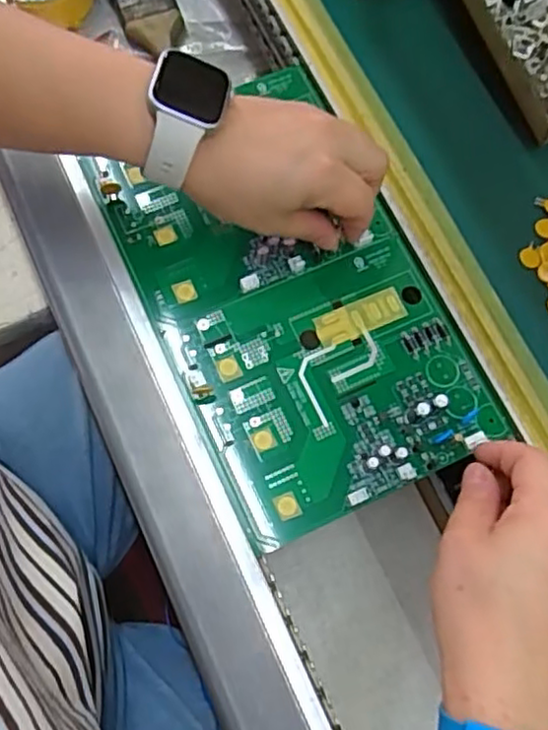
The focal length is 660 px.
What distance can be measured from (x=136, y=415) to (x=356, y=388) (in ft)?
0.41

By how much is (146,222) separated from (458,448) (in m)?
0.23

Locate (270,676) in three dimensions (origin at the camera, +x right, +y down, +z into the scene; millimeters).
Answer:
(-2, 155, 326)

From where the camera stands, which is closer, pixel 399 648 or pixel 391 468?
pixel 391 468

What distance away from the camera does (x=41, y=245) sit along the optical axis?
39.0cm

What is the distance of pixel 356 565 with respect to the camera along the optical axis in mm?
455

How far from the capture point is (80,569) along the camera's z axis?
1.441 ft

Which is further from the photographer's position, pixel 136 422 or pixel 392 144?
pixel 392 144

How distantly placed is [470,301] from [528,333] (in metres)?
0.04

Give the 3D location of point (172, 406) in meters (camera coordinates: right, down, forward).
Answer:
(-0.057, 0.023, 0.370)

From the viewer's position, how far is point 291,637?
1.119 feet

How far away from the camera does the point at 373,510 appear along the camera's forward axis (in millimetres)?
465

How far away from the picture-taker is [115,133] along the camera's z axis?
0.32m

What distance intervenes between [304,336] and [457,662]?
0.20m

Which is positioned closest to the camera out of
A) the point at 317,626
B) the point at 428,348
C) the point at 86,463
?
the point at 428,348

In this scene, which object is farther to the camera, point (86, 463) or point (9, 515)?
point (86, 463)

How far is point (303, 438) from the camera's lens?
0.38m

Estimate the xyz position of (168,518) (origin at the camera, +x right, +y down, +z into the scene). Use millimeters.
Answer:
(-56, 81, 346)

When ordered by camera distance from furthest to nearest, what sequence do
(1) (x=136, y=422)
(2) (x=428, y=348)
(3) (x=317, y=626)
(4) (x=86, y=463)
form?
(4) (x=86, y=463) > (3) (x=317, y=626) > (2) (x=428, y=348) > (1) (x=136, y=422)

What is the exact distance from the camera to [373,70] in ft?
1.49

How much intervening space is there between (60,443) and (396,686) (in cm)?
30.2

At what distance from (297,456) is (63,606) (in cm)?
15.9

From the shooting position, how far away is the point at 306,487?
14.42 inches
